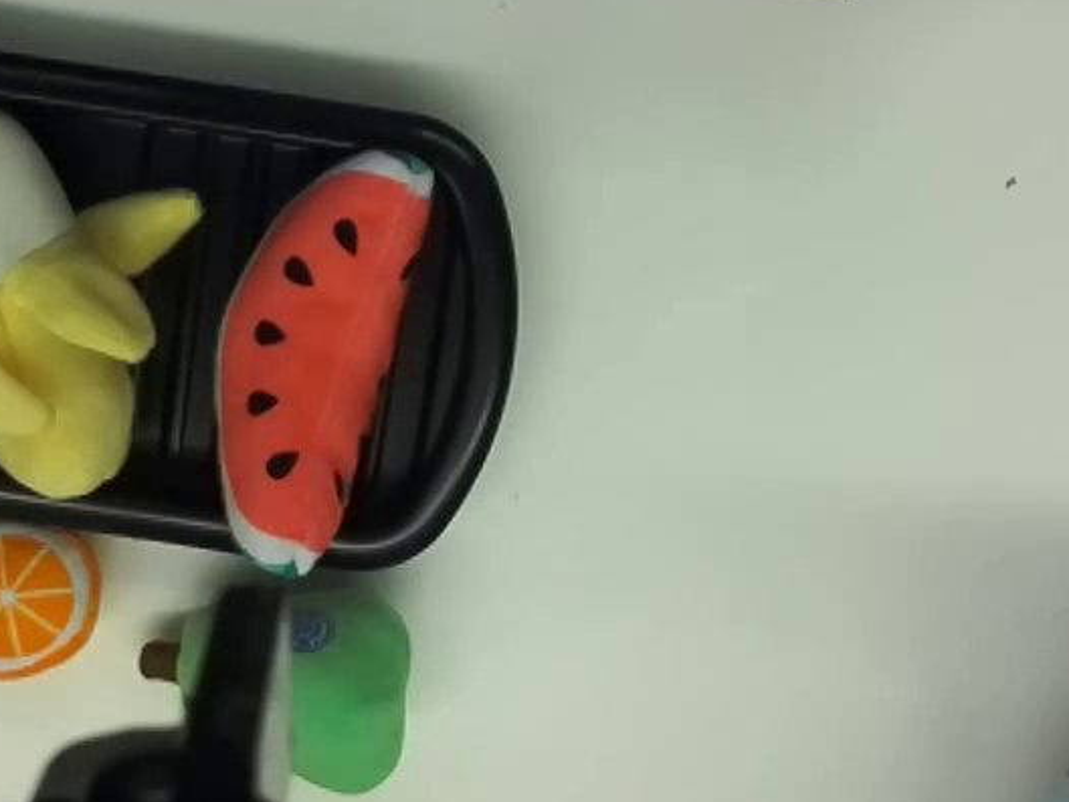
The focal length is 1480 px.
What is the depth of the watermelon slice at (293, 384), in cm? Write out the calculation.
Real size ≈ 13.0 cm
Opposite edges: (243, 550), (364, 152)
Size in pixels = √((364 − 243)² + (550 − 152)²) = 416 px
Depth = focal length × real size / size in pixels = 1480 × 13.0 / 416 = 46.2 cm
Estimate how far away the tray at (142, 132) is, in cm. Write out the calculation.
Real size ≈ 15.4 cm
Opposite edges: (89, 530), (157, 75)
Size in pixels = √((157 − 89)² + (530 − 75)²) = 460 px
Depth = focal length × real size / size in pixels = 1480 × 15.4 / 460 = 49.5 cm
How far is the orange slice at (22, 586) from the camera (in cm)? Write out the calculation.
Real size ≈ 5.2 cm
Opposite edges: (22, 526), (22, 677)
Size in pixels = 677 − 526 = 151 px
Depth = focal length × real size / size in pixels = 1480 × 5.2 / 151 = 51.0 cm
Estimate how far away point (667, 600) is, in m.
0.533
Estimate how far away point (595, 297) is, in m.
0.511
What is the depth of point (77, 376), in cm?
47.3
